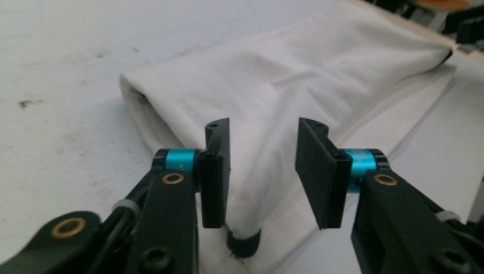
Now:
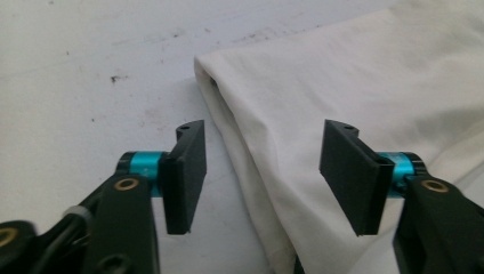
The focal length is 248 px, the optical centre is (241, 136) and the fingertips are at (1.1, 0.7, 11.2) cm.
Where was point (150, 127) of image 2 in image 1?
[70, 153]
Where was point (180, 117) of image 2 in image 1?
[107, 139]
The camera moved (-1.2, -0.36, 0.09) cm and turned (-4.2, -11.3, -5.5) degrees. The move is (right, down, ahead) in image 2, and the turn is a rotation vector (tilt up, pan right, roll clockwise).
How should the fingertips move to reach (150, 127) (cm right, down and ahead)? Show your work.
Same point in image 1: (70, 153)
Lens distortion: small
Corrected for the turn = (70, 153) rotated by (4.2, 11.3, 5.5) degrees = (134, 121)
Disparity in x = 134 - 150 = -16 px
Pixels from centre = 134 - 241 = -107 px
Depth = (focal length * move right - pixels from centre * move ahead) / disparity = (248 * (-1.2) - (-107) * 0.09) / (-16) = (-297.6 - (-9.63)) / (-16) = -287.97 / (-16) = 18.0 cm
Right of the camera = (x - centre x) * depth / focal length = (150 - 241) * 18.0 / 248 = -6.6 cm
Down from the camera = (y - centre y) * depth / focal length = (127 - 136) * 18.0 / 248 = -0.7 cm
Offset = (right, down, depth) - fingertips = (-6.6, -0.7, 18.0) - (1.1, 0.7, 11.2) = (-7.7, -1.4, 6.8) cm
Is that point where the fingertips would close? no
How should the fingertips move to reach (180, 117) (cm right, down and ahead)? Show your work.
Same point in image 1: (107, 139)
Lens distortion: small, but the shift is too small to rely on once the turn is undone
Depth by eye: about 17.8 cm
Right of the camera = (x - centre x) * depth / focal length = (180 - 241) * 17.8 / 248 = -4.4 cm
Down from the camera = (y - centre y) * depth / focal length = (117 - 136) * 17.8 / 248 = -1.4 cm
Offset = (right, down, depth) - fingertips = (-4.4, -1.4, 17.8) - (1.1, 0.7, 11.2) = (-5.5, -2.1, 6.6) cm
Is that point where the fingertips would close? no
